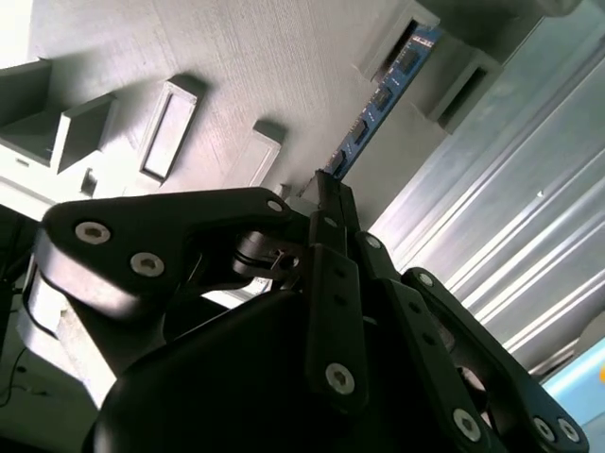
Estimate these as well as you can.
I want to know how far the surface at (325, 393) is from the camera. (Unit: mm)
63

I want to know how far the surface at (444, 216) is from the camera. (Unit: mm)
229

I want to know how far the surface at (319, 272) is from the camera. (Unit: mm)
93

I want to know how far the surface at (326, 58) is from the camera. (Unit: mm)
181

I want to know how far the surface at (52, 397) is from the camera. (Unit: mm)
1575

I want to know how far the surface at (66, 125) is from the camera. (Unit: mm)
165

